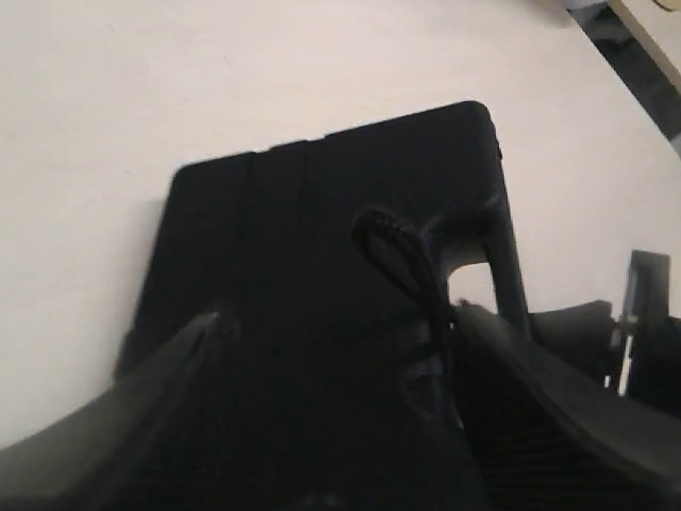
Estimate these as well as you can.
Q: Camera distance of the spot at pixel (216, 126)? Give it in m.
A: 0.435 m
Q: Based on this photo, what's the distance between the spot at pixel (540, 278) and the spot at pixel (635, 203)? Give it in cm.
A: 26.0 cm
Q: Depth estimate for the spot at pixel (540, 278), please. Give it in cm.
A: 52.9 cm
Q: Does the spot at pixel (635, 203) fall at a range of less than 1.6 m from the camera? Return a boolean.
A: true
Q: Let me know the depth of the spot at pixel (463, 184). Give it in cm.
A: 24.1 cm
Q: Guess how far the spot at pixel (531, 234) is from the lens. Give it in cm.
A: 55.8 cm
